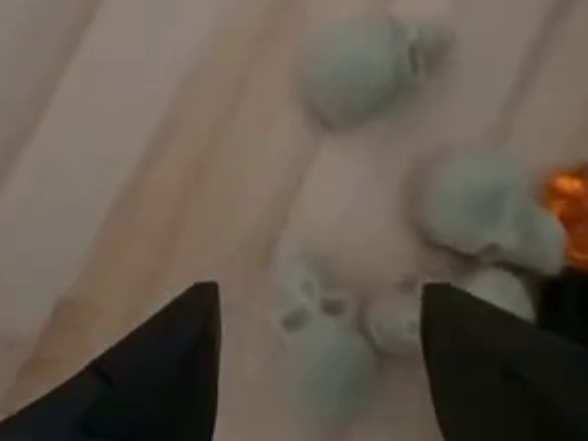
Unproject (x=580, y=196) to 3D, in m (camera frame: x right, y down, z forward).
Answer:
(0.062, -0.005, 0.141)

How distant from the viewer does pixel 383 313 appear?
0.143 meters

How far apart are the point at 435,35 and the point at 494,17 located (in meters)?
0.017

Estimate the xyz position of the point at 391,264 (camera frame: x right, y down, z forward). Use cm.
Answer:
(2.1, 1.0, 14.5)

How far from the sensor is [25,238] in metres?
0.138

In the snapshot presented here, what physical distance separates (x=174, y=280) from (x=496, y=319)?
0.073 metres

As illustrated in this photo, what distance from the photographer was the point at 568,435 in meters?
0.067

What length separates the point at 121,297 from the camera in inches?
5.49

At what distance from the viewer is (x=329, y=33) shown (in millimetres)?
141

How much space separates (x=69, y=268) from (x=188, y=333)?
66 millimetres

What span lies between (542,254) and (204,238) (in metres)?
0.071

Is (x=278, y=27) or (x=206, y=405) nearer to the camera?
(x=206, y=405)

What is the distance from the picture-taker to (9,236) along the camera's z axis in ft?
0.452

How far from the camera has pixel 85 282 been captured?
0.139 metres

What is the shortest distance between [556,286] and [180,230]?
0.082 metres

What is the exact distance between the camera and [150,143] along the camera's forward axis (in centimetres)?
14.1

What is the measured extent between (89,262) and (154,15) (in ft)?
0.184

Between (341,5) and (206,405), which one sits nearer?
(206,405)

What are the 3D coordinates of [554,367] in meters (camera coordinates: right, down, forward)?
(0.030, 0.017, 0.075)

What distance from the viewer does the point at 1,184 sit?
0.138 m

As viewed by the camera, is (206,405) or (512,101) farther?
(512,101)
